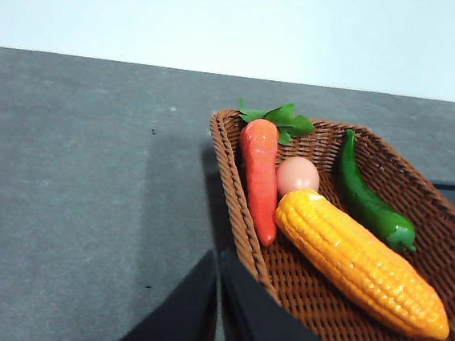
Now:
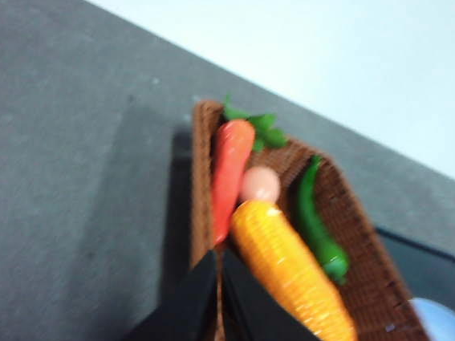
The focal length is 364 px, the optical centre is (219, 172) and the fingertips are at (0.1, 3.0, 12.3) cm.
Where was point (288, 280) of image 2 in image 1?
[352, 260]
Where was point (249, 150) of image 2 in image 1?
[276, 145]
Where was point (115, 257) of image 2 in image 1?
[172, 283]
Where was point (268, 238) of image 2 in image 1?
[317, 225]
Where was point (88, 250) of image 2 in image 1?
[145, 283]
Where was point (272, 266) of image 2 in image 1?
[331, 250]
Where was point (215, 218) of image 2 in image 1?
[258, 219]
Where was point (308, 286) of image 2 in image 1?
[374, 262]
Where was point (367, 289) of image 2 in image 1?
[441, 250]
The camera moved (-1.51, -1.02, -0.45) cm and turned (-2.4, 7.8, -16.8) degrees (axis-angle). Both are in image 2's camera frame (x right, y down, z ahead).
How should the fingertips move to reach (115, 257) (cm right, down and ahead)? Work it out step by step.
Same point in image 1: (172, 283)
Lens distortion: small
Corrected for the turn = (172, 283) rotated by (2.4, -7.8, 16.8) degrees = (93, 244)
Disparity in x = 93 - 115 = -22 px
Pixels from centre = 93 - 219 = -126 px
Depth = (focal length * move right - pixels from centre * move ahead) / disparity = (364 * (-1.51) - (-126) * (-0.45)) / (-22) = (-549.64 - 56.7) / (-22) = -606.34 / (-22) = 27.6 cm
Right of the camera = (x - centre x) * depth / focal length = (115 - 219) * 27.6 / 364 = -7.9 cm
Down from the camera = (y - centre y) * depth / focal length = (257 - 172) * 27.6 / 364 = 6.4 cm
From the fingertips = (right, down, depth) - fingertips = (-7.9, 6.4, 27.6) - (0.1, 3.0, 12.3) = (-8.0, 3.4, 15.3) cm
If I closed now, would that point be between the fingertips? no
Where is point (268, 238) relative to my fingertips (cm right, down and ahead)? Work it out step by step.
Same point in image 1: (317, 225)
Lens distortion: small
Corrected for the turn = (317, 225) rotated by (2.4, -7.8, 16.8) degrees = (249, 227)
Disparity in x = 249 - 268 = -19 px
Pixels from centre = 249 - 219 = 30 px
Depth = (focal length * move right - pixels from centre * move ahead) / disparity = (364 * (-1.51) - 30 * (-0.45)) / (-19) = (-549.64 - (-13.5)) / (-19) = -536.14 / (-19) = 28.2 cm
Right of the camera = (x - centre x) * depth / focal length = (268 - 219) * 28.2 / 364 = 3.8 cm
Down from the camera = (y - centre y) * depth / focal length = (238 - 172) * 28.2 / 364 = 5.1 cm
From the fingertips = (right, down, depth) - fingertips = (3.8, 5.1, 28.2) - (0.1, 3.0, 12.3) = (3.7, 2.1, 15.9) cm
If I closed now, would that point be between the fingertips? no
